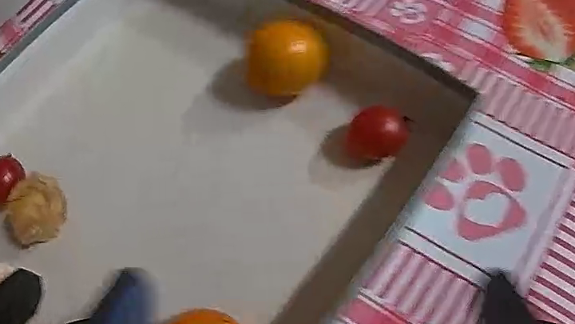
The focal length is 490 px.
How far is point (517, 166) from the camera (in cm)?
20.3
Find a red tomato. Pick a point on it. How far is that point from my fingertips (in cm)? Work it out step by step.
Where the fingertips would meet: pixel (316, 277), depth ≈ 12.9 cm
Red tomato: pixel (379, 131), depth ≈ 19.6 cm
Forward = object depth − fingertip depth = 19.6 − 12.9 = 6.7 cm
Right of the fingertips ≈ 2.6 cm
Down from the fingertips ≈ -4.1 cm
Straight-line distance = √(forward² + right² + down²) = √(6.7² + 2.6² + (-4.1)²) = 8.3 cm
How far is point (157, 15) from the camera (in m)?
0.27
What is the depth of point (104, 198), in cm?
21.0
